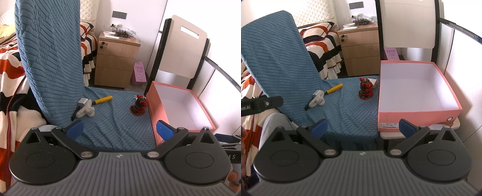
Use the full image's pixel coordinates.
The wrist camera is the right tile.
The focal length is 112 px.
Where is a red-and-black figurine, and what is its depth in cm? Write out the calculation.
Position in the image: (365, 90)
Edge pixels: (365, 99), (367, 78)
Span in pixels = √((367 − 365)² + (99 − 78)²) = 21 px
Physical span ≈ 10.4 cm
Distance from the camera = focal length × physical span ÷ span in pixels = 112 × 10.4 ÷ 21 = 55.5 cm
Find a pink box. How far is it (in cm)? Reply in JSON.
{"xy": [419, 119], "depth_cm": 32.2}
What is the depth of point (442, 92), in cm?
42.7
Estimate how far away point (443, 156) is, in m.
0.044
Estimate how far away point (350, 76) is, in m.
1.411
